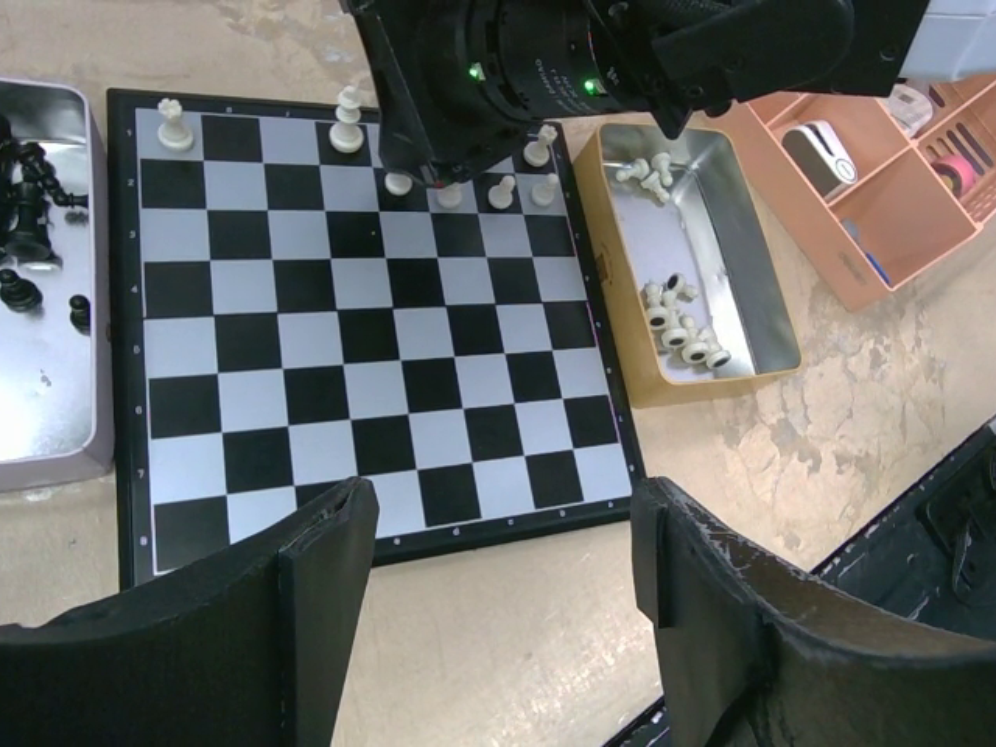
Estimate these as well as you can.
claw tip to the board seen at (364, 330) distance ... 253 mm
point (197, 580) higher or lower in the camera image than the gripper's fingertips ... lower
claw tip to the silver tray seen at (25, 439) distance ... 291 mm
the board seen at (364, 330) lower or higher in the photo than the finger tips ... higher
